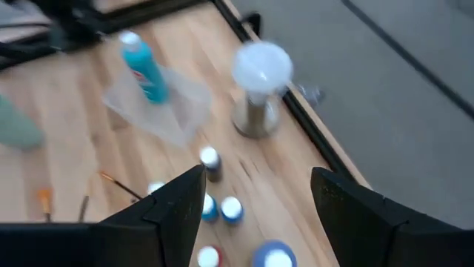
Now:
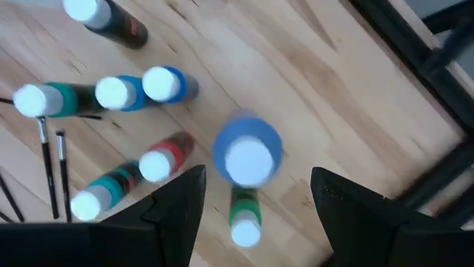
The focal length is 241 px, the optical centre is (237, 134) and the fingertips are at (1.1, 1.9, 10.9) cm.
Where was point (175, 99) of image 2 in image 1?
[235, 219]
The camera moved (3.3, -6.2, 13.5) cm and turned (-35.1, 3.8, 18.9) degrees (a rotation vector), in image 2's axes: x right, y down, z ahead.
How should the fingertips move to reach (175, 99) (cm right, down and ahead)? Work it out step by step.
Match in image 1: (235, 219)
Lens distortion: small
Corrected for the turn = (235, 219) rotated by (35.1, -3.8, -18.9) degrees = (221, 68)
Shift in x = 221 - 175 = 46 px
Pixels from centre = 221 - 237 = -16 px
Depth = (focal length × move right - pixels from centre × move ahead) / shift = (241 × 3.3 - (-16) × 13.5) / 46 = (795.3 - (-216)) / 46 = 1011.3 / 46 = 22.0 cm
Right of the camera = (x - centre x) × depth / focal length = (175 - 237) × 22.0 / 241 = -5.7 cm
Down from the camera = (y - centre y) × depth / focal length = (99 - 134) × 22.0 / 241 = -3.2 cm
From the fingertips = (right, down, depth) - fingertips = (-5.7, -3.2, 22.0) - (1.1, 1.9, 10.9) = (-6.8, -5.1, 11.1) cm
Is that point where the fingertips would close? no
